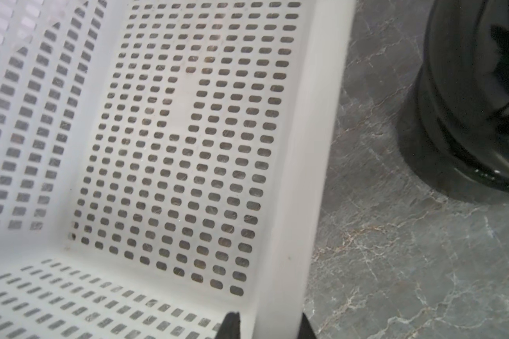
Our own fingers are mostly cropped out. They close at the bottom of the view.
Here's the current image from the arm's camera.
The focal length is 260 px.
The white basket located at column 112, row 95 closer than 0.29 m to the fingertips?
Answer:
Yes
